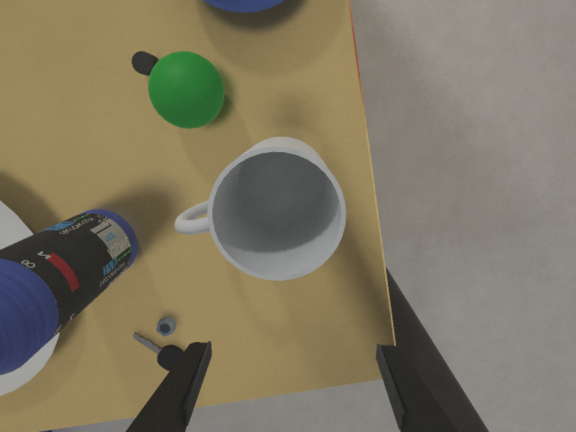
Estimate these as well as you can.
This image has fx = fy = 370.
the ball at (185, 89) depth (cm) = 25.7
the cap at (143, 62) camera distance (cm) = 28.8
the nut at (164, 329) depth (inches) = 14.5
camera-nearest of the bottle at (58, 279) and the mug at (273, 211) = bottle
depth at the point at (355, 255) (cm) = 34.8
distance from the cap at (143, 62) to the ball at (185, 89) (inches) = 2.4
